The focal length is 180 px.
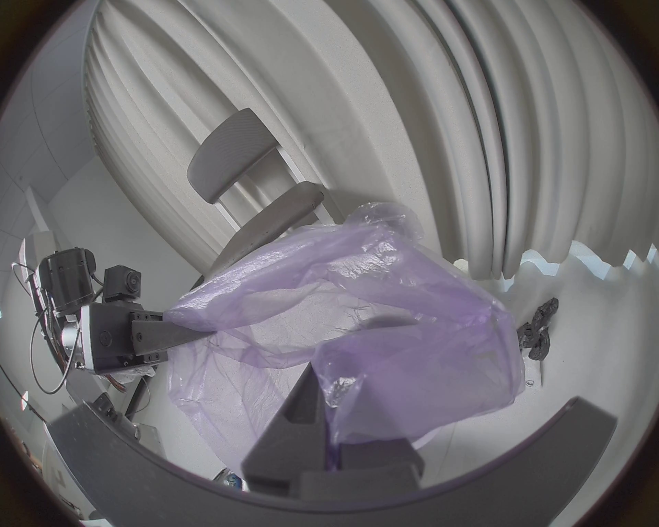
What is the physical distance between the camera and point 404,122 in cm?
26.0

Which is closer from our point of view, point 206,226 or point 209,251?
point 206,226

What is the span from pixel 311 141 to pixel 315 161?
4.9cm

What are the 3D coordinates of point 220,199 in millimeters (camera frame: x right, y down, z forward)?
(-471, -278, 667)

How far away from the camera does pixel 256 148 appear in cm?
55.2

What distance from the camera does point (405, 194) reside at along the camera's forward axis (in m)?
0.414

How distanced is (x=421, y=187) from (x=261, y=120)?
0.584 meters

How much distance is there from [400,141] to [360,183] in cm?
16.2

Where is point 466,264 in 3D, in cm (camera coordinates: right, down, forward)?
(45.6, 0.0, 50.2)

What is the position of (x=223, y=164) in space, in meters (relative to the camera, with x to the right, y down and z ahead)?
(-0.400, -0.373, 0.555)

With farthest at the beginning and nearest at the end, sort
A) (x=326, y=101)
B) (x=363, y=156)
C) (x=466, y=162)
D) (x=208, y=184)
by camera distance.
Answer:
1. (x=208, y=184)
2. (x=363, y=156)
3. (x=326, y=101)
4. (x=466, y=162)

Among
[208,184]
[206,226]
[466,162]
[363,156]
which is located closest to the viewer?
[466,162]

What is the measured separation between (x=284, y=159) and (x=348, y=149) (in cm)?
33.1

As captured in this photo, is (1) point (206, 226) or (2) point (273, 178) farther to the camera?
(1) point (206, 226)

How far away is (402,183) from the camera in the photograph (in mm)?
394

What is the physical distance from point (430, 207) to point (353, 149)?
23.3cm

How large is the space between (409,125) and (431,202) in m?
0.173

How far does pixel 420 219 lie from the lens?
420 mm

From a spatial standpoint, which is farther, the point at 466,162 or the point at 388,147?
the point at 388,147

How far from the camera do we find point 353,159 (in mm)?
409

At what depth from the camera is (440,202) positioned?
0.377 m

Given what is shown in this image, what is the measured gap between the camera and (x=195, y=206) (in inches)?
34.31

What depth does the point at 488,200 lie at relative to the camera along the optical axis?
11.03 inches
